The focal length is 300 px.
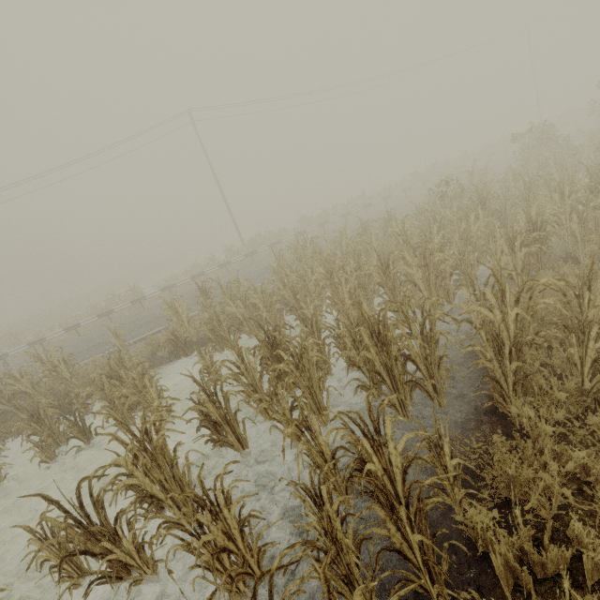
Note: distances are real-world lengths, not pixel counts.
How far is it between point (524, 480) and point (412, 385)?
1.83 metres

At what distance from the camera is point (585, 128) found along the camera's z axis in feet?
80.7

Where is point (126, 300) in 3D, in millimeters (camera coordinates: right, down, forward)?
(-13188, 36, 22750)

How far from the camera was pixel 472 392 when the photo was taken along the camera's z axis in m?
4.43

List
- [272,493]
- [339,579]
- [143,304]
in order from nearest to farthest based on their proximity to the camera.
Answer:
[339,579], [272,493], [143,304]

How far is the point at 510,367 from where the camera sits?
327 cm

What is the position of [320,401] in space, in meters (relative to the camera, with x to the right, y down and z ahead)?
(0.32, 1.61, 4.75)

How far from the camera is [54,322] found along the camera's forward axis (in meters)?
34.3

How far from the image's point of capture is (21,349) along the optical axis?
1780 centimetres

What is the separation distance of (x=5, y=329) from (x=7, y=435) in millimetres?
31596

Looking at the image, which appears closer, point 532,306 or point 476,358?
point 532,306

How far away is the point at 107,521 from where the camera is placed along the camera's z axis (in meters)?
3.61

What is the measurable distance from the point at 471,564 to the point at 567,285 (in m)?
2.86

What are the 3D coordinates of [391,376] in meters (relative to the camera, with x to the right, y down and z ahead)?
(1.28, 1.07, 4.21)

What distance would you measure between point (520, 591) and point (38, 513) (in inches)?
327

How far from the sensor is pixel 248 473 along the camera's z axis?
4707 millimetres

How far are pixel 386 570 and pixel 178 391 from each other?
7234mm

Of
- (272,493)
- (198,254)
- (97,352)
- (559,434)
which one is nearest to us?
(559,434)

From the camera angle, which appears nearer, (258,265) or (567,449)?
(567,449)

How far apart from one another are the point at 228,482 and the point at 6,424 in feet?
29.0

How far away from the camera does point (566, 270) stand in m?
5.84

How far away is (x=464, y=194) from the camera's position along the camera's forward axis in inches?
478

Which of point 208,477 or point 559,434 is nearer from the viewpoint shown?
point 559,434
